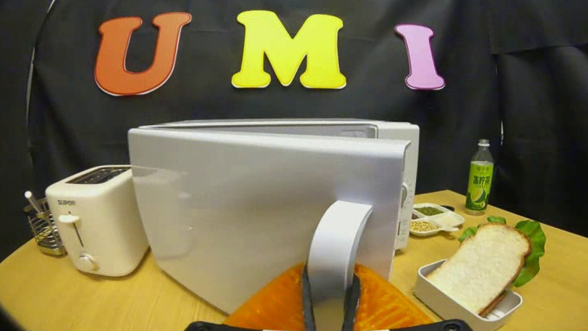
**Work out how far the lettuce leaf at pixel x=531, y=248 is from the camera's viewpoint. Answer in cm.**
19.5 cm

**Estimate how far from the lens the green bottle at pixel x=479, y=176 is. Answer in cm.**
47.9 cm

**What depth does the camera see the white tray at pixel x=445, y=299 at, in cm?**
22.1 cm

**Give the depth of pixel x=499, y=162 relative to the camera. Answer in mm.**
838 mm

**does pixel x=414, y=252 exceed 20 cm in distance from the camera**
yep

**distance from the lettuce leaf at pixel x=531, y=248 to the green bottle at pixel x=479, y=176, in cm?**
32.9 cm

